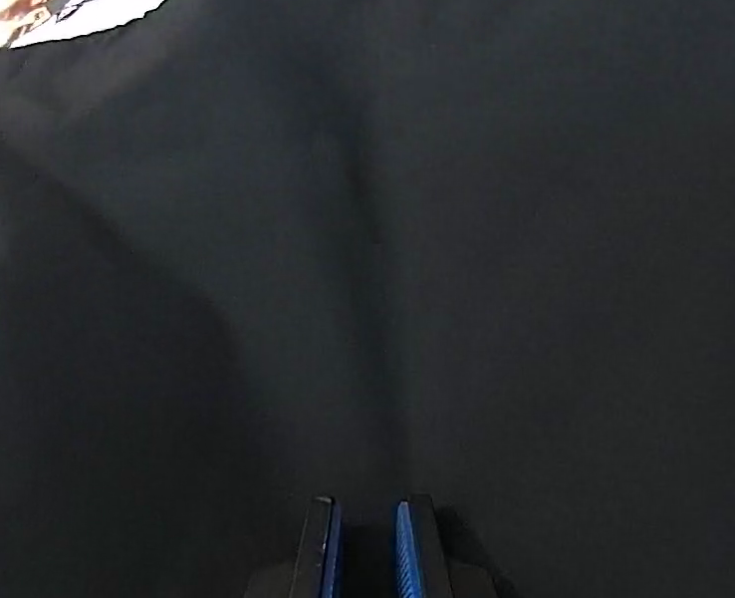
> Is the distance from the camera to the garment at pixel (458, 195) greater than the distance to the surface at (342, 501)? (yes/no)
Yes.
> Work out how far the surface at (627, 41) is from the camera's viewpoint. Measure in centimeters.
About 13.7 cm.
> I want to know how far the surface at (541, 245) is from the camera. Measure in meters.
That's 0.130 m.
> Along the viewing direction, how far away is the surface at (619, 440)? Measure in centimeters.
About 10.5 cm from the camera.
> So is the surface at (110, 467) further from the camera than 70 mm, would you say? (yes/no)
Yes.
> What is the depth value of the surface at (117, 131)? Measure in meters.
0.197 m from the camera.
